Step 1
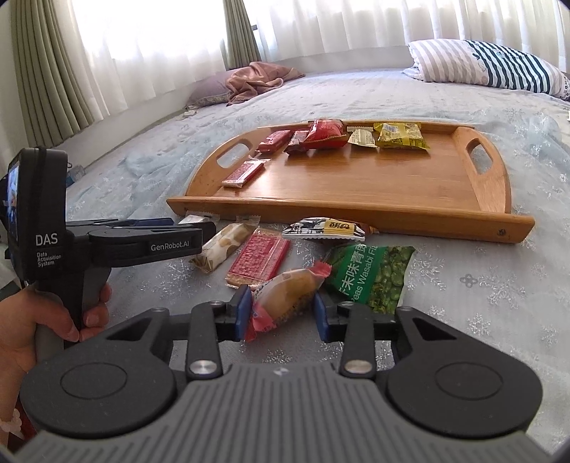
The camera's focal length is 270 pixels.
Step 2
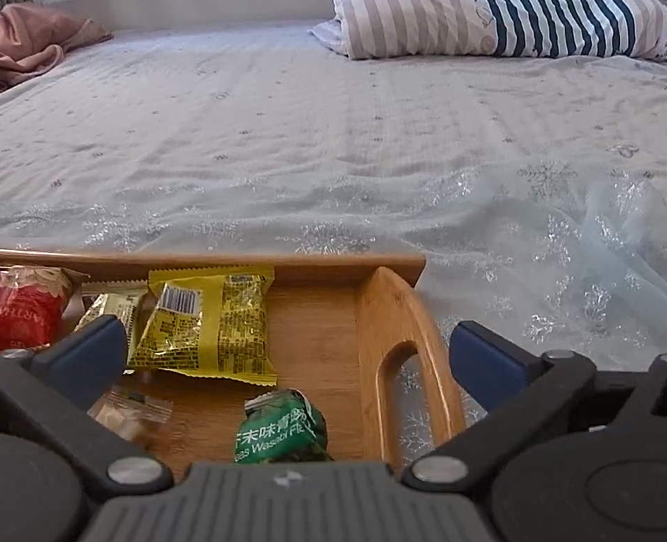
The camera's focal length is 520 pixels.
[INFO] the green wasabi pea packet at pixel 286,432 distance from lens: 19 cm
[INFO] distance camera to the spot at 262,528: 5 cm
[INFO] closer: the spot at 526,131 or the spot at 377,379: the spot at 377,379
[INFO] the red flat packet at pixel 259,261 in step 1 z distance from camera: 21 cm
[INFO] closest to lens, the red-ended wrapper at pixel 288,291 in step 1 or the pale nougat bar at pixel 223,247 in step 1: the red-ended wrapper
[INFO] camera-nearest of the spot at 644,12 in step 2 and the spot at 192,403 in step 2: the spot at 192,403 in step 2
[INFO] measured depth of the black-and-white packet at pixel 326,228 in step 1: 18 cm
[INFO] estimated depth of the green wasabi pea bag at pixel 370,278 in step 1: 15 cm
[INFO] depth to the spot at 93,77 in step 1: 73 cm
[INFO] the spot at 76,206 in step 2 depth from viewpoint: 42 cm
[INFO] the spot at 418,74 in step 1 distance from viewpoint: 89 cm
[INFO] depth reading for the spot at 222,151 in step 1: 37 cm
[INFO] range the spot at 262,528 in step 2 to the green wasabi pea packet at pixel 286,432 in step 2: 14 cm
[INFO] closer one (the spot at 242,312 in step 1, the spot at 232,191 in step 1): the spot at 242,312 in step 1
